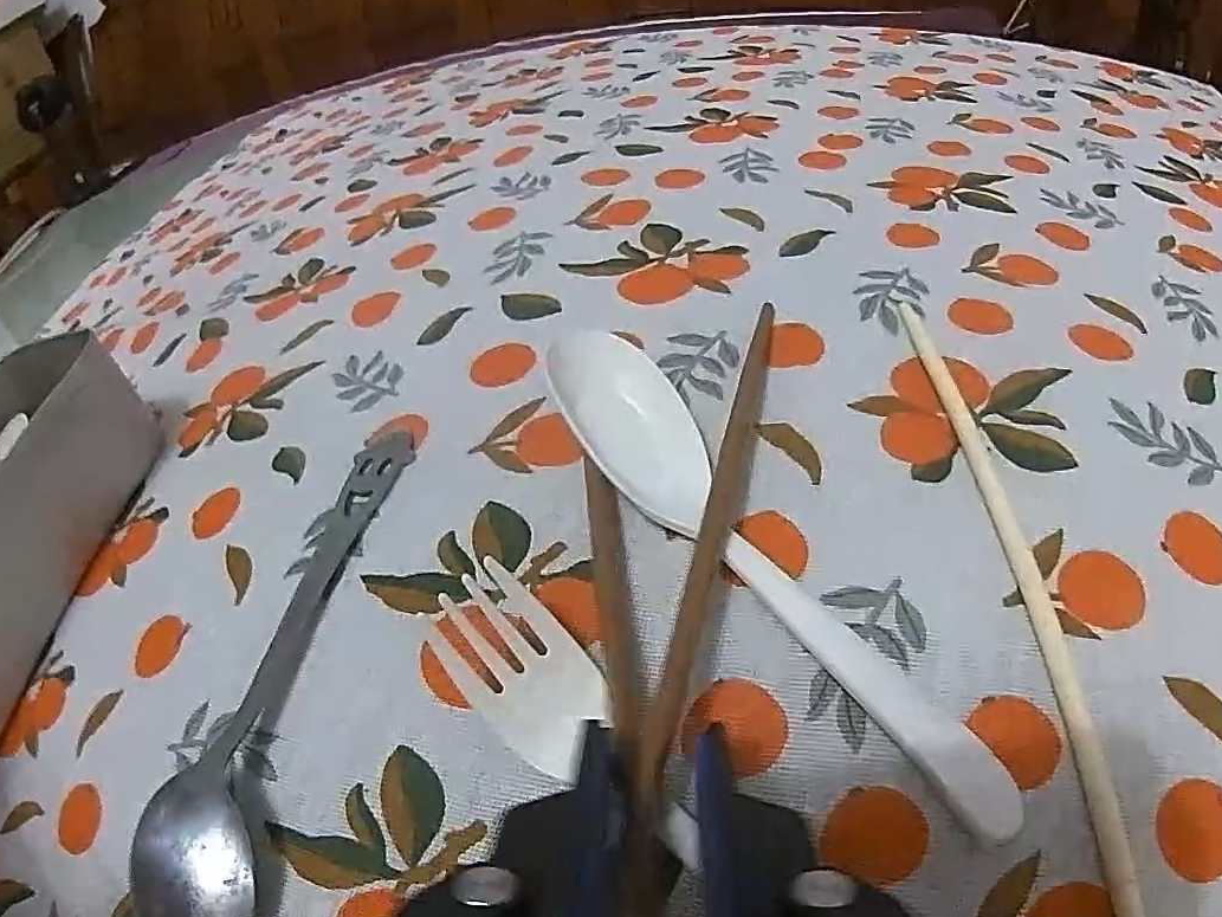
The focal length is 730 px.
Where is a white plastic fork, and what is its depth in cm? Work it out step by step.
Location: (541, 701)
Edge pixels: (481, 714), (567, 631)
Size in the image = √((567 - 481)² + (714 - 631)²) = 120 px
True size ≈ 2.6 cm
Depth = focal length · true size / size in the image = 730 · 2.6 / 120 = 15.8 cm
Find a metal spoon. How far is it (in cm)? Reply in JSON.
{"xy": [193, 851], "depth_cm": 13.7}
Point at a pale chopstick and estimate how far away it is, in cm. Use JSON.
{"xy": [1086, 749], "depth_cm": 11.9}
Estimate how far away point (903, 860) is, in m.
0.117
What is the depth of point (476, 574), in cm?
17.1
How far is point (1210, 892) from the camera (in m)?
0.097
